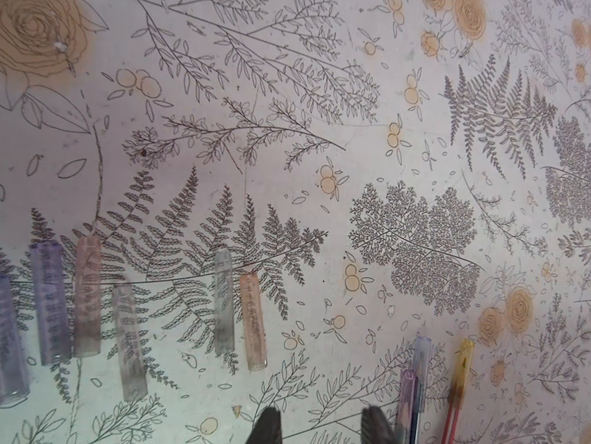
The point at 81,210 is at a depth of 6.2 in.
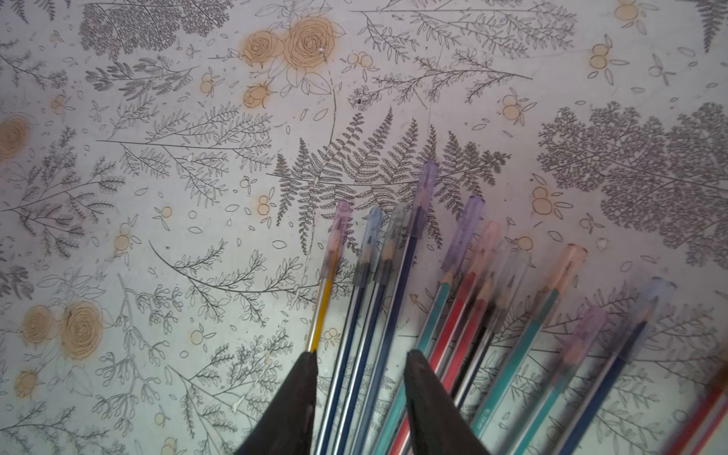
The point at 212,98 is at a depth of 8.1 in.
